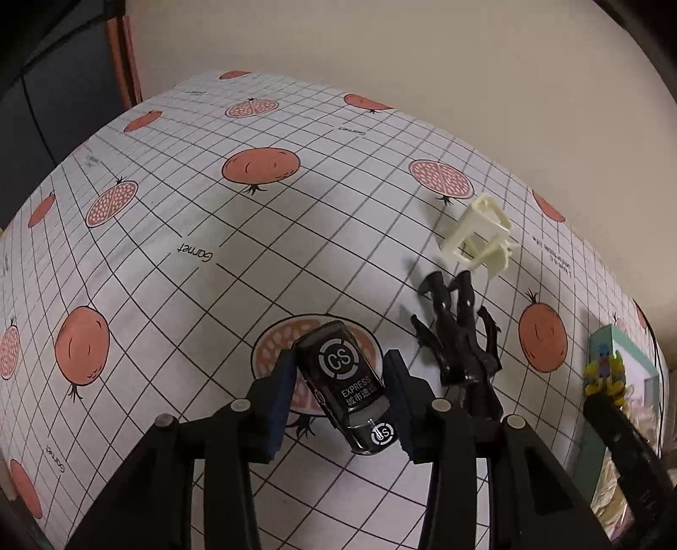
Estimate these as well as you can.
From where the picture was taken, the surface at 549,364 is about 15.1 cm away.
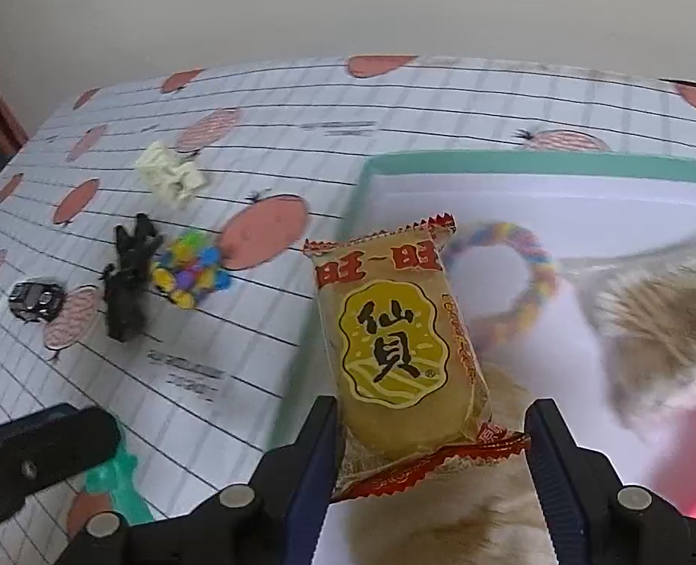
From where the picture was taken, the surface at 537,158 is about 23.5 cm away.
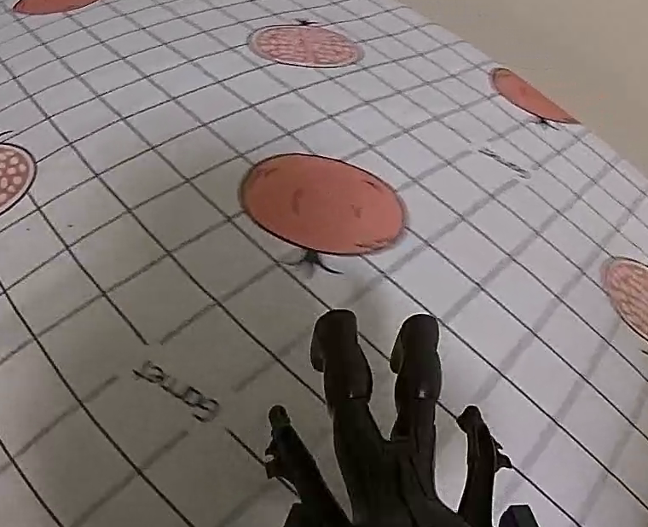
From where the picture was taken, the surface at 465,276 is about 21.4 cm away.
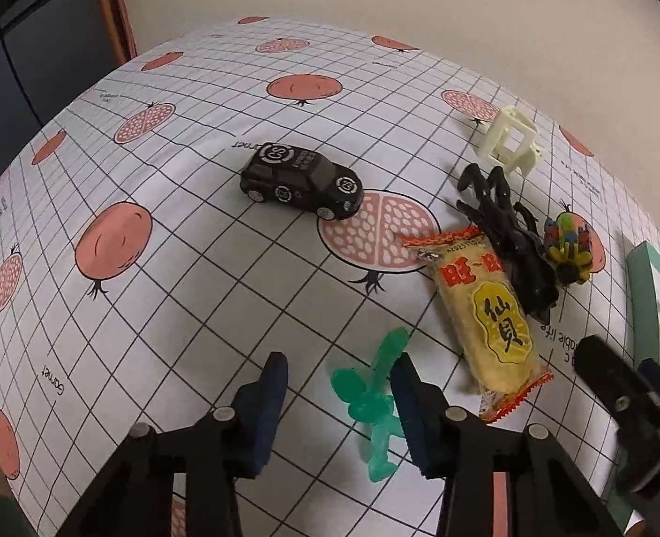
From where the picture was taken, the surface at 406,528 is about 9.0 cm away.
